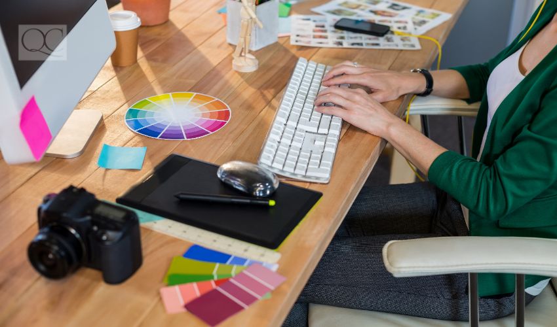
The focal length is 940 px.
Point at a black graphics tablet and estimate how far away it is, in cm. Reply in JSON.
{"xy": [218, 213], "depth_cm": 146.1}
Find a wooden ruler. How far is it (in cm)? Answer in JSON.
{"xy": [213, 240], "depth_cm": 141.4}
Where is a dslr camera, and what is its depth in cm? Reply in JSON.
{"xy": [85, 237], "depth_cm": 130.7}
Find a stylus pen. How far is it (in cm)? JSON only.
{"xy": [224, 199], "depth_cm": 147.7}
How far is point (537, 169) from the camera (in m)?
1.546
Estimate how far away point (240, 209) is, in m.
1.472
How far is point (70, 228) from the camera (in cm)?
130.1
